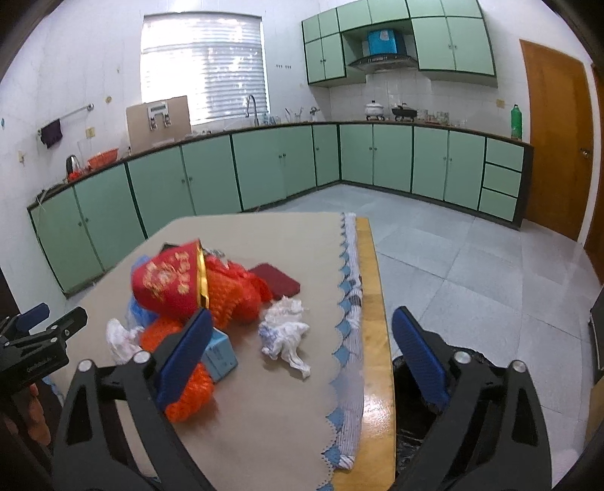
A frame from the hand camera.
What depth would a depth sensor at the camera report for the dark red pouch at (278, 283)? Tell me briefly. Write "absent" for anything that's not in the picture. About 0.32 meters from the camera.
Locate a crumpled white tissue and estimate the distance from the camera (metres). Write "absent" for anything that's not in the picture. (285, 331), 0.21 meters
